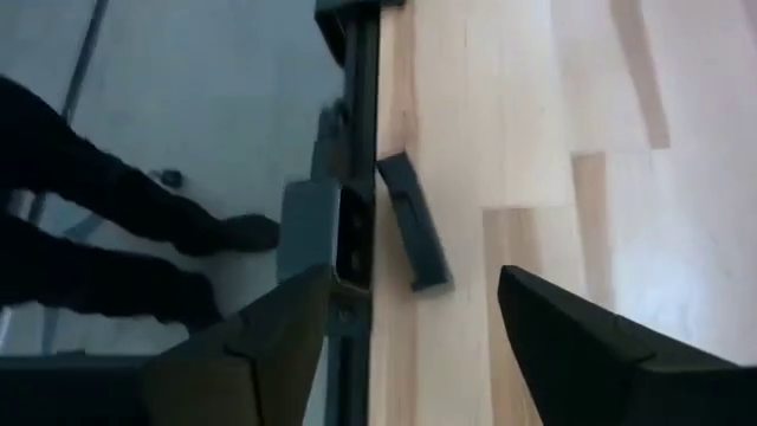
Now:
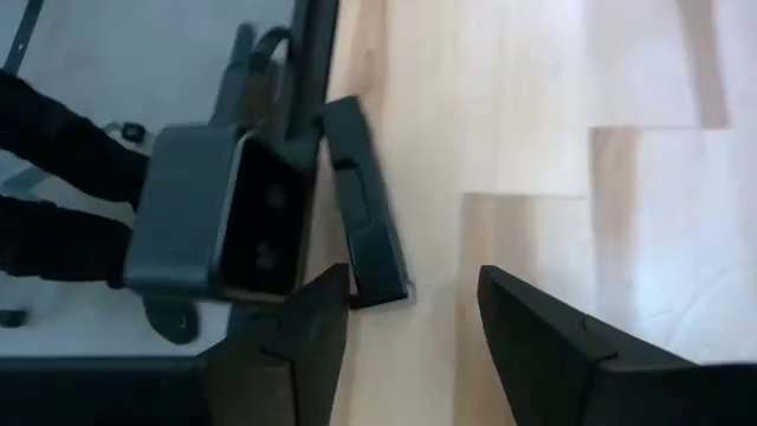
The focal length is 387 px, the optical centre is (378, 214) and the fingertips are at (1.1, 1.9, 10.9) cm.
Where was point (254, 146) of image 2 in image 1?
[346, 192]
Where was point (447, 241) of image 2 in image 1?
[473, 242]
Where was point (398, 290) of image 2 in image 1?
[442, 276]
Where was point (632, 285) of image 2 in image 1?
[611, 271]
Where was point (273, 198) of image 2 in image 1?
[356, 223]
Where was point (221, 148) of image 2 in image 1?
[327, 196]
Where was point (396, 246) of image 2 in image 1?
[439, 249]
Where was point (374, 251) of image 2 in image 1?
[424, 253]
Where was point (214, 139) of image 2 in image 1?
[321, 190]
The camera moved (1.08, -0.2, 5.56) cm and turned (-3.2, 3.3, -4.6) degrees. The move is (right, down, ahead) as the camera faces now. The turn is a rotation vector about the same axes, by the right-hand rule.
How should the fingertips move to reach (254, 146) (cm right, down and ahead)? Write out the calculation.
Same point in image 1: (346, 192)
Lens distortion: small
With the camera's turn undone = (346, 192) rotated by (3.2, -3.3, 4.6) degrees = (326, 167)
Parallax in x = 326 - 254 = 72 px
Pixels from centre = 326 - 378 = -52 px
Depth = (focal length * move right - pixels from centre * move ahead) / parallax = (387 * 1.08 - (-52) * 5.56) / 72 = (417.96 - (-289.12)) / 72 = 707.08 / 72 = 9.8 cm
Right of the camera = (x - centre x) * depth / focal length = (254 - 378) * 9.8 / 387 = -3.1 cm
Down from the camera = (y - centre y) * depth / focal length = (146 - 214) * 9.8 / 387 = -1.7 cm
From the fingertips = (right, down, depth) - fingertips = (-3.1, -1.7, 9.8) - (1.1, 1.9, 10.9) = (-4.2, -3.6, -1.1) cm
Between the fingers? no
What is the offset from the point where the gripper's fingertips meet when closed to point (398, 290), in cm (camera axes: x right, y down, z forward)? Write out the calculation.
Same point in image 1: (442, 276)
Lens distortion: small
With the camera's turn undone = (442, 276) rotated by (3.2, -3.3, 4.6) degrees = (415, 258)
Parallax in y = 258 - 290 = -32 px
Pixels from centre = 258 - 214 = 44 px
Depth = (focal length * move down - pixels from centre * move ahead) / parallax = (387 * (-0.2) - 44 * 5.56) / (-32) = (-77.4 - 244.64) / (-32) = -322.04 / (-32) = 10.1 cm
Right of the camera = (x - centre x) * depth / focal length = (398 - 378) * 10.1 / 387 = 0.5 cm
Down from the camera = (y - centre y) * depth / focal length = (290 - 214) * 10.1 / 387 = 2.0 cm
From the fingertips = (right, down, depth) - fingertips = (0.5, 2.0, 10.1) - (1.1, 1.9, 10.9) = (-0.6, 0.1, -0.8) cm
Between the fingers? yes
